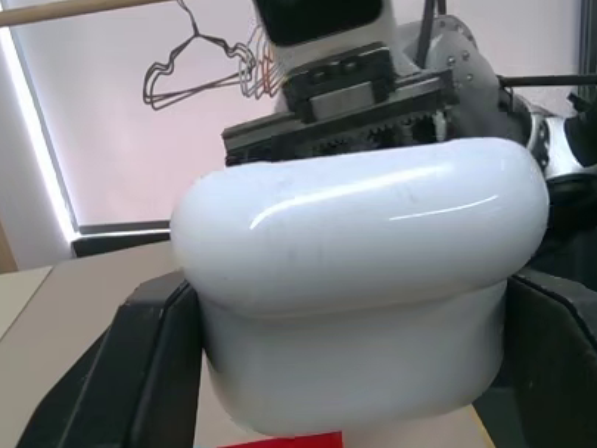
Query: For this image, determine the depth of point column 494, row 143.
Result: 0.088 m.
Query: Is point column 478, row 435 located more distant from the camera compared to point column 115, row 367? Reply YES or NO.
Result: YES.
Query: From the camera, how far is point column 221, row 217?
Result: 0.081 m.
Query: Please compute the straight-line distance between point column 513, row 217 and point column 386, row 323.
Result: 0.025 m.
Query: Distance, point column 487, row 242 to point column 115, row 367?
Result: 0.051 m.
